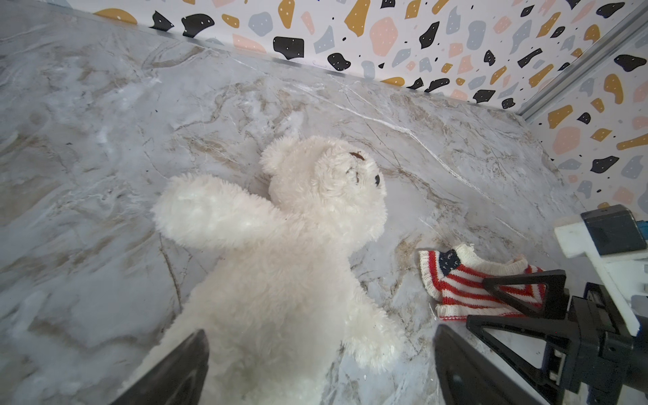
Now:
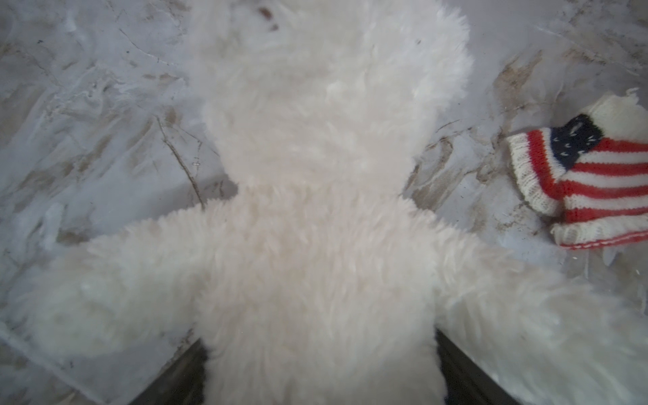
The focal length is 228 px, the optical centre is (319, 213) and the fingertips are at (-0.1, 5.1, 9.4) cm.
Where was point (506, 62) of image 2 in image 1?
[402, 237]
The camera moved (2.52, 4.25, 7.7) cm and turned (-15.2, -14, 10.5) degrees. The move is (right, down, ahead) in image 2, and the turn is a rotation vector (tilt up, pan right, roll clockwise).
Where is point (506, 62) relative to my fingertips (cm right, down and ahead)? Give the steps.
Match in image 1: (402, 237)
Lens distortion: small, but non-square pixels can throw off triangulation
Depth ≈ 18.5 cm
Right of the camera ≈ 15.2 cm
Down from the camera ≈ -11.5 cm
From the fingertips = (right, down, depth) - fingertips = (15.2, -11.5, 18.5) - (-0.1, 5.1, 9.4) = (15.3, -16.6, 9.1) cm
Between the fingers? no
